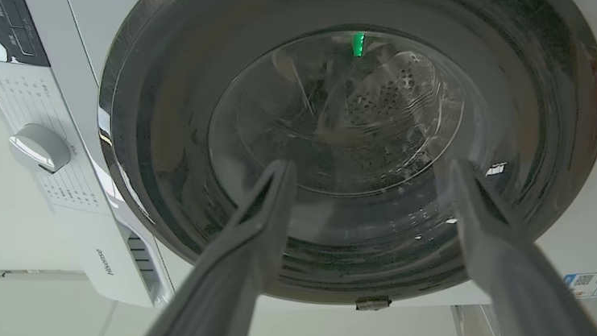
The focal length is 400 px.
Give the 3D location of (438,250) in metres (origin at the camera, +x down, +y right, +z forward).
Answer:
(0.108, 0.183, 0.508)

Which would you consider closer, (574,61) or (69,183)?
(574,61)

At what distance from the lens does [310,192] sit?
0.527m

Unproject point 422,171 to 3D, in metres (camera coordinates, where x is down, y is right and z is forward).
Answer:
(0.004, 0.158, 0.494)

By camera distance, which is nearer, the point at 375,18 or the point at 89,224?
the point at 375,18

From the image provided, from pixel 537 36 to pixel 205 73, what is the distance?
0.284 m

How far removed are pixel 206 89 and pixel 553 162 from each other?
0.349m

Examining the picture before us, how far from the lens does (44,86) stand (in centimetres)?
43.5

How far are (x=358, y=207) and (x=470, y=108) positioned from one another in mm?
212

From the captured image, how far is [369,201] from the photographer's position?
535mm

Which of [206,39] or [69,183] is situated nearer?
[206,39]

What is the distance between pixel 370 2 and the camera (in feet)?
0.990

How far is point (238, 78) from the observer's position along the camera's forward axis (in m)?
0.368

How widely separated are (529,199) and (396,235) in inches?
7.18

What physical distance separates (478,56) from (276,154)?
25.1 cm

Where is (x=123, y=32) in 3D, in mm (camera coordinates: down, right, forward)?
(-109, -138, 338)

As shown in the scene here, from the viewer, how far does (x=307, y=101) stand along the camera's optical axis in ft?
1.449

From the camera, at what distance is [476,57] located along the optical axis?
0.328m

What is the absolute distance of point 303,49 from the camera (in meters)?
0.395

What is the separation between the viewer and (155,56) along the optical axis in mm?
340

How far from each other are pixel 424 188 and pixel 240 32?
30.7 cm
